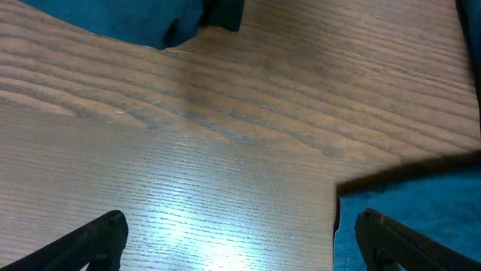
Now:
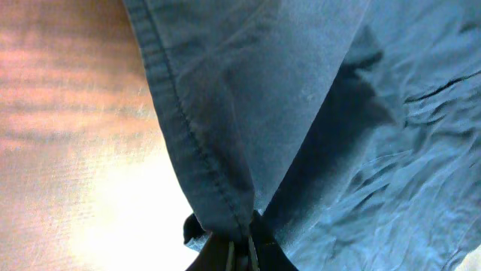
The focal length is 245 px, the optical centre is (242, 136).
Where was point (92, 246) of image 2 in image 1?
[231, 233]
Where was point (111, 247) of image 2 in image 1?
[243, 240]
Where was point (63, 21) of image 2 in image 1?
[276, 70]
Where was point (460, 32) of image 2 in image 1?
out of view
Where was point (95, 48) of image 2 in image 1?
[288, 91]
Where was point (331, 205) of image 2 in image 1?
out of view
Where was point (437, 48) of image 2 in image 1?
out of view
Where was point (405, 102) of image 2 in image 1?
out of view
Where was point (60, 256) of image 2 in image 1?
[209, 232]
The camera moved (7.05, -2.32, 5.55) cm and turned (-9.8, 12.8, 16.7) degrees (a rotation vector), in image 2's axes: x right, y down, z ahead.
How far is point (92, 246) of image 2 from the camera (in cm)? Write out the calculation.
In image 1: (231, 233)
Lens distortion: small
Corrected for the turn = (231, 233) rotated by (9.8, -12.8, -16.7) degrees = (199, 196)
Shift in x = 199 - 92 = 107 px
Pixels from centre = 199 - 242 = -43 px
Depth = (focal length * move right - pixels from centre * move ahead) / shift = (245 * 7.05 - (-43) * 5.55) / 107 = (1727.25 - (-238.65)) / 107 = 1965.9 / 107 = 18.4 cm
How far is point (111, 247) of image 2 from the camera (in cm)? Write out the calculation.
In image 1: (243, 240)
Lens distortion: small
Corrected for the turn = (243, 240) rotated by (9.8, -12.8, -16.7) degrees = (213, 198)
Shift in x = 213 - 111 = 102 px
Pixels from centre = 213 - 242 = -29 px
Depth = (focal length * move right - pixels from centre * move ahead) / shift = (245 * 7.05 - (-29) * 5.55) / 102 = (1727.25 - (-160.95)) / 102 = 1888.2 / 102 = 18.5 cm
